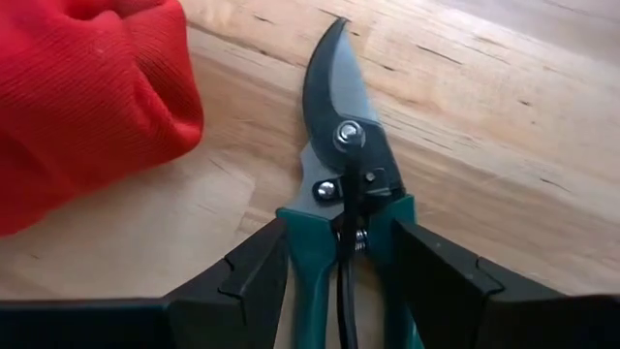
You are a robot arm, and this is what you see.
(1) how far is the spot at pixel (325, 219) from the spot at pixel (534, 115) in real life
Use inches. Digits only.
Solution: 4
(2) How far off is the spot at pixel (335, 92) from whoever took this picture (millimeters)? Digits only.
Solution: 121
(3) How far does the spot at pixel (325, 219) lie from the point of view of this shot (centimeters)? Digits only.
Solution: 11
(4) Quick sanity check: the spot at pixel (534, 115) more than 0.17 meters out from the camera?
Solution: No.
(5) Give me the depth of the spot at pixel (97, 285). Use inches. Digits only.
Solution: 5
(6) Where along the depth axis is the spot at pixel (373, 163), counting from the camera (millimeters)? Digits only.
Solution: 115
